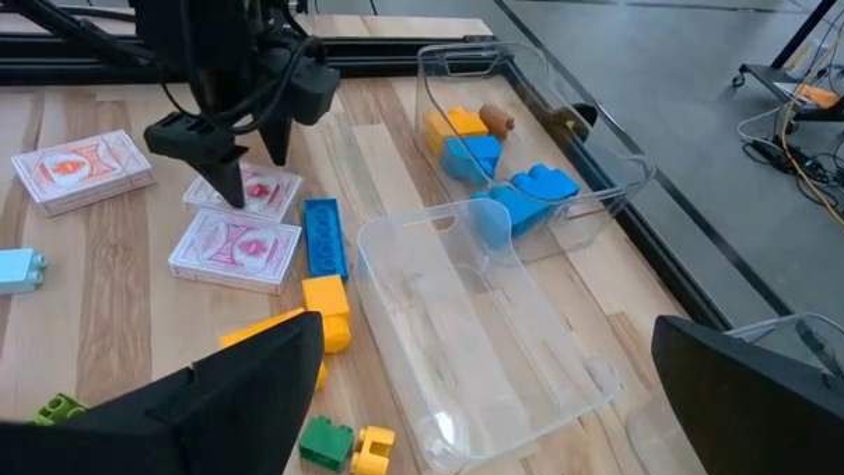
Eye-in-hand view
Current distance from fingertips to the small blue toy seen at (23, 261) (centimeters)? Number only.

41.5

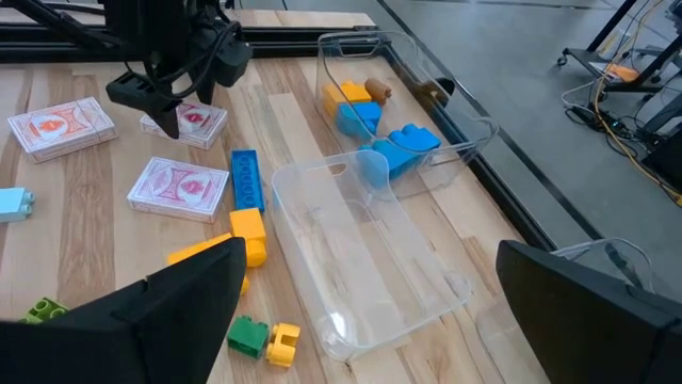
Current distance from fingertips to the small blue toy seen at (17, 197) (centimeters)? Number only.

41.4

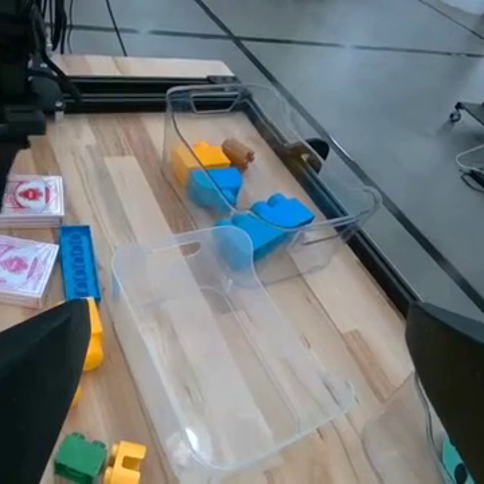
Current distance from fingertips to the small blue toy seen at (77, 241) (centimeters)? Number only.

37.7

